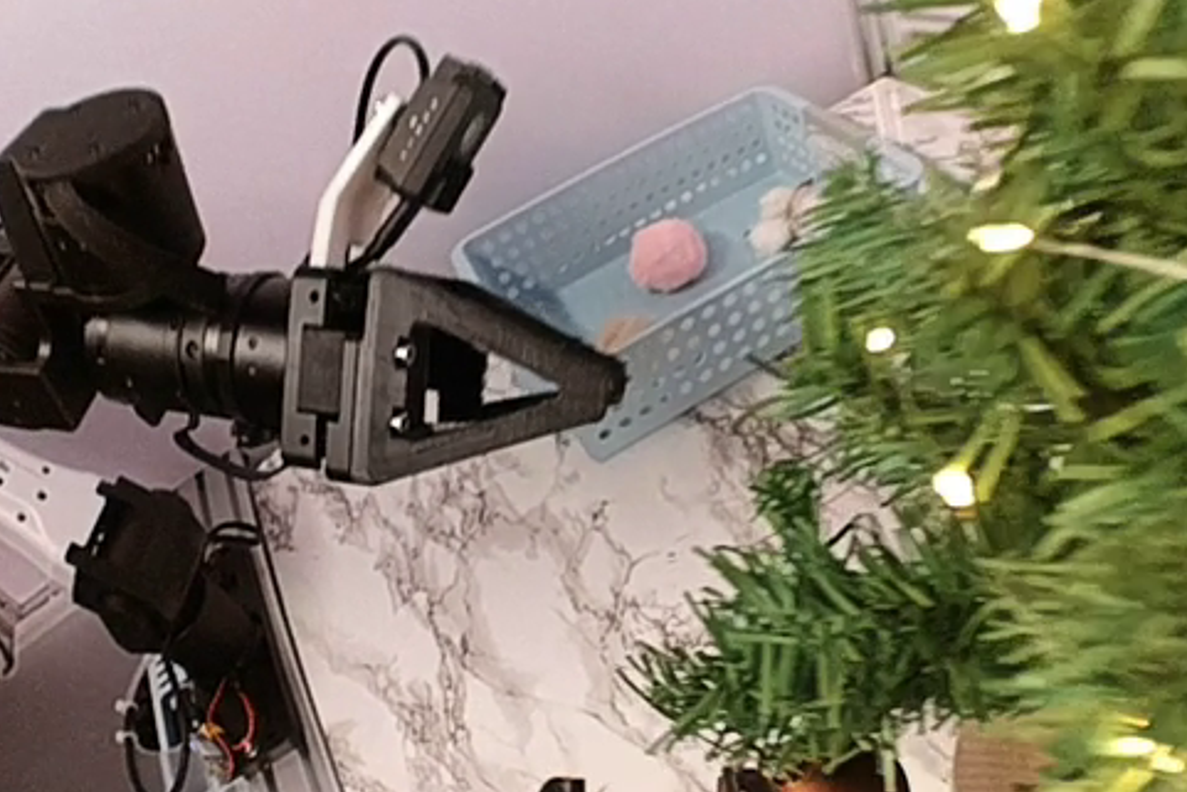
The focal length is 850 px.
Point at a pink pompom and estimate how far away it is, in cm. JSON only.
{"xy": [667, 250], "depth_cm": 63.1}
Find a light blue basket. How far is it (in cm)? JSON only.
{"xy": [551, 257], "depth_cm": 67.5}
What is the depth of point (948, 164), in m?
0.668
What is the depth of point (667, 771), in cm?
39.1
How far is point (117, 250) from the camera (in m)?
0.239
